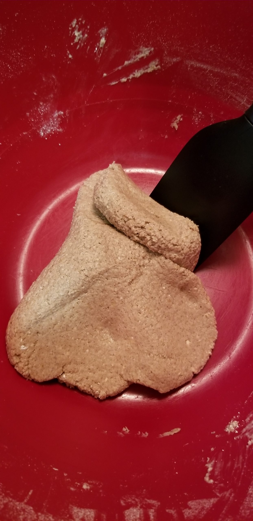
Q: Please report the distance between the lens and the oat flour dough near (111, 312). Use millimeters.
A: Around 288 millimeters.
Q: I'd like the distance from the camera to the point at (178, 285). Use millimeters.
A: Around 297 millimeters.
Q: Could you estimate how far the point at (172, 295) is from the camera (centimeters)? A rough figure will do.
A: Around 30 centimeters.
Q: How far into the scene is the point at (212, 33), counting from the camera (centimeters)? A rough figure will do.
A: Around 33 centimeters.
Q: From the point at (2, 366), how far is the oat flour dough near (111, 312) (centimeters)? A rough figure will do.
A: Around 9 centimeters.
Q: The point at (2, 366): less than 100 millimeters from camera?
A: No.
